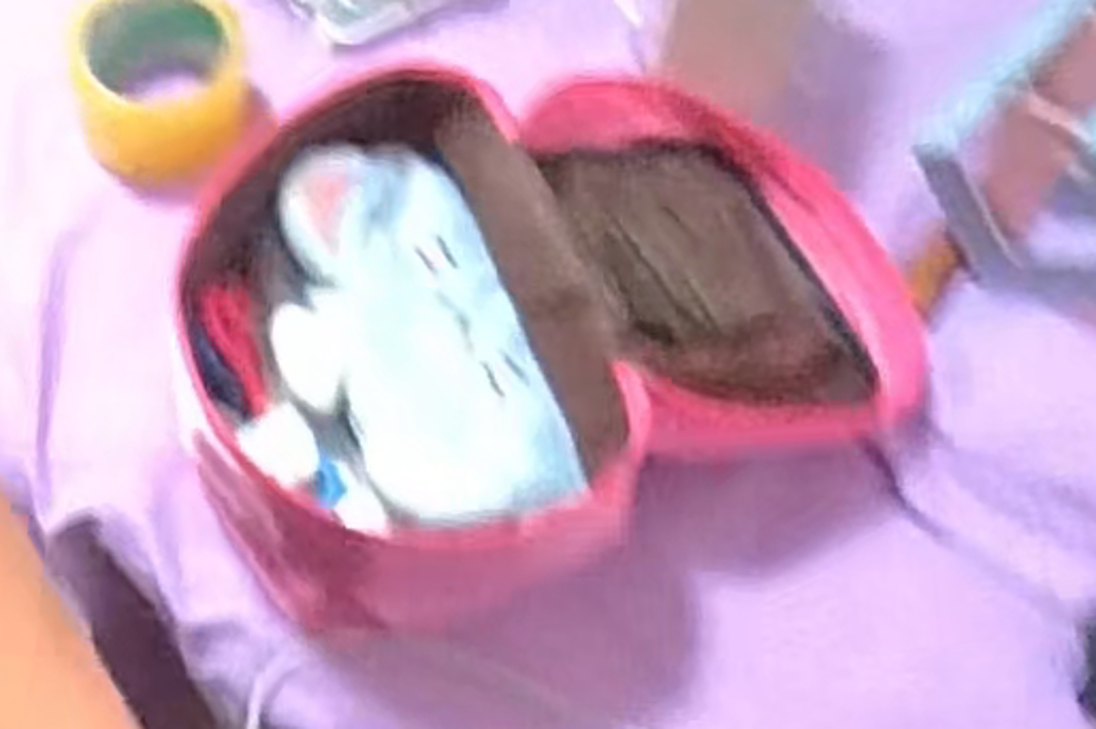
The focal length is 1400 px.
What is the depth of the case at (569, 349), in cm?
68.1
